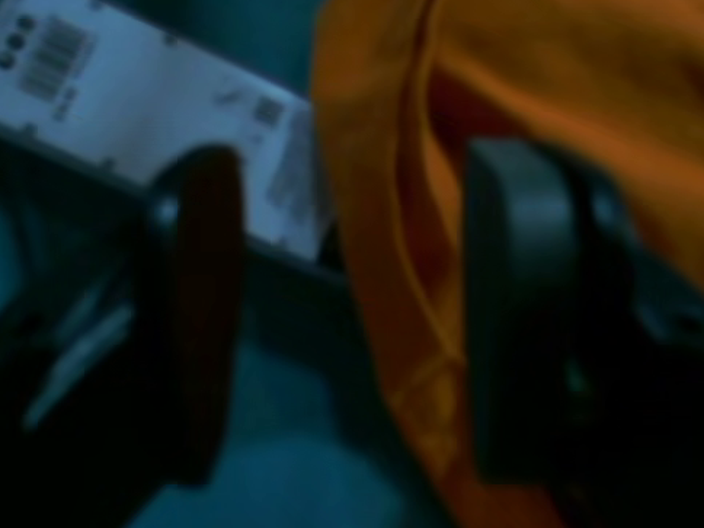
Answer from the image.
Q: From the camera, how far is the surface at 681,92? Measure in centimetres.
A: 26.8
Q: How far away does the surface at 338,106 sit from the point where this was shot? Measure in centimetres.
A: 21.8
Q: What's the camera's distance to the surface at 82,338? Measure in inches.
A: 3.2
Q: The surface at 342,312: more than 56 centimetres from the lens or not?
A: No.
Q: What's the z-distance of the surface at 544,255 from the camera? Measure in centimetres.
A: 8.8
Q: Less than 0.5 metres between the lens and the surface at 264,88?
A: Yes.
